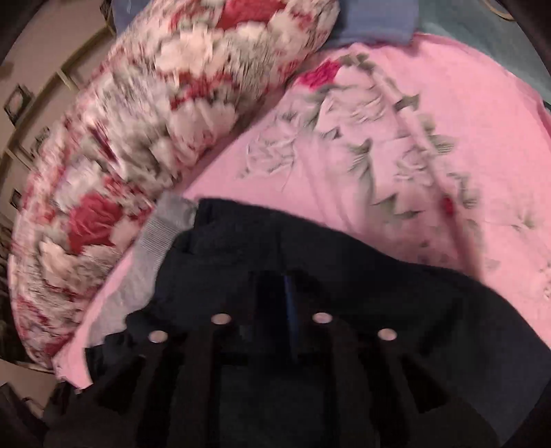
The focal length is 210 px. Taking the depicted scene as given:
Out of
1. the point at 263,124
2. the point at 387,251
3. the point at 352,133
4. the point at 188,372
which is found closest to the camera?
the point at 188,372

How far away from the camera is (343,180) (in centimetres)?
14.7

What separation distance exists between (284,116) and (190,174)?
4.47 inches

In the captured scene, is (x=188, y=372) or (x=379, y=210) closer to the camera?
(x=188, y=372)

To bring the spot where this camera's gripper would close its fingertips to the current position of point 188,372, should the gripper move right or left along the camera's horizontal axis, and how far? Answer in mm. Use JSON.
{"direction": "left", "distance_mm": 25}

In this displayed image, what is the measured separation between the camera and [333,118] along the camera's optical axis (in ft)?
0.55

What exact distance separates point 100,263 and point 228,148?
0.698 feet

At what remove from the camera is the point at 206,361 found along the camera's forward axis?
0.05 metres

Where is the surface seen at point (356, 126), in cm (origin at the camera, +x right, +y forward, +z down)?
(7.1, 15.7, -8.4)

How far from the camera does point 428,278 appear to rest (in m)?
0.09

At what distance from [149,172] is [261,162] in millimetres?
119

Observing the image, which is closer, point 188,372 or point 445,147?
point 188,372

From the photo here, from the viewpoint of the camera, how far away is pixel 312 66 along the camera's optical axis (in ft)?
0.68

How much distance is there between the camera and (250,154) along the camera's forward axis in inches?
7.35

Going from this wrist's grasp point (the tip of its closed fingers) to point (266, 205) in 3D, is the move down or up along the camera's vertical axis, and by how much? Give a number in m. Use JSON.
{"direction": "up", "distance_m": 0.051}

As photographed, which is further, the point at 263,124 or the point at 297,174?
the point at 263,124

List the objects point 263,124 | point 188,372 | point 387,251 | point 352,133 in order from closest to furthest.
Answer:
1. point 188,372
2. point 387,251
3. point 352,133
4. point 263,124

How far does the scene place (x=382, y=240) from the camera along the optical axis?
122mm

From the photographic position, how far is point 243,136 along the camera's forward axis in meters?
0.20

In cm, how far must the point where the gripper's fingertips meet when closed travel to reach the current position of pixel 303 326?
6.1

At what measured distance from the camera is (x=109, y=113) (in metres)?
0.15

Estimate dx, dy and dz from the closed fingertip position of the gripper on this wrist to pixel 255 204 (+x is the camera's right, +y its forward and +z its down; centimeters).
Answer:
(-1.5, 3.5, -5.3)

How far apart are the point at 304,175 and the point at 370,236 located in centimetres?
6.8

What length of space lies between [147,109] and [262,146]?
125 mm

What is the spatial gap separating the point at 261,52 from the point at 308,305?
253 mm

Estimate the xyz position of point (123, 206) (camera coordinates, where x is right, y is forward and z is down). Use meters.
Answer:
(-0.162, 0.189, -0.019)

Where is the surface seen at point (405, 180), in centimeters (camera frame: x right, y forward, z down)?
(9.4, 12.7, -3.2)
